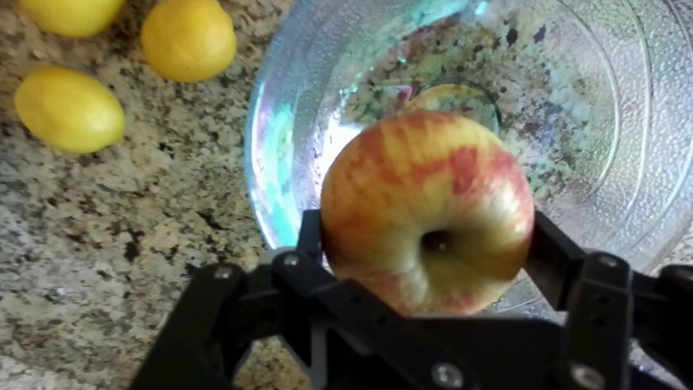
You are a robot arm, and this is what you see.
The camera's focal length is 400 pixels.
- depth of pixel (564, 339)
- Around 3.1 inches.
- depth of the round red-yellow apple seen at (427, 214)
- Around 5.2 inches.
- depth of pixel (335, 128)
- Around 13.1 inches.
